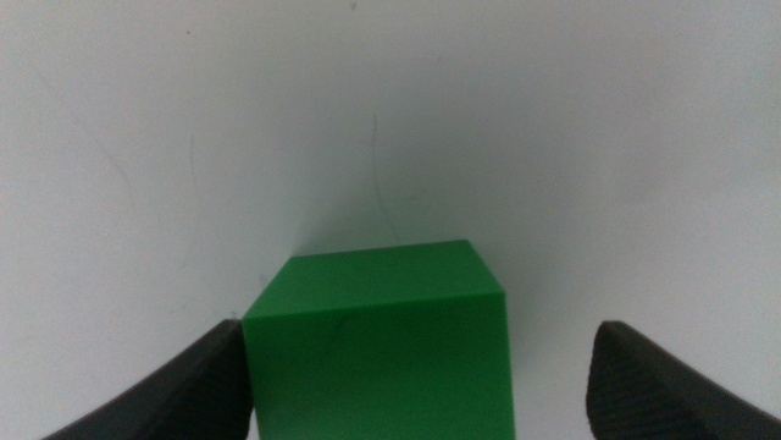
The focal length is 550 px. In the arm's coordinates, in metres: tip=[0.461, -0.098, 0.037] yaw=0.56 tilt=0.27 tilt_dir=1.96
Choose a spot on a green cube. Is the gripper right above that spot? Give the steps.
Green cube: at (380, 339)
Going straight down, the gripper lands at: (416, 372)
Offset right in the image ≈ -0.009 m
Offset up in the image ≈ 0.013 m
Image right, in the arm's axes = (cos(yaw), sin(yaw)) = (cos(0.56), sin(0.56)) = (0.847, 0.531)
Image up, in the arm's axes = (-sin(yaw), cos(yaw)) = (-0.531, 0.847)
Move = offset right * image right + offset up * image up = -0.009 * (0.847, 0.531) + 0.013 * (-0.531, 0.847) = (-0.015, 0.006) m
New position = tip + move = (0.461, -0.098) + (-0.015, 0.006) = (0.446, -0.092) m
Length of the move = sqrt((-0.015)^2 + 0.006^2) = 0.016 m
Lined up (within 0.02 m)? 0.016 < 0.02, so yes
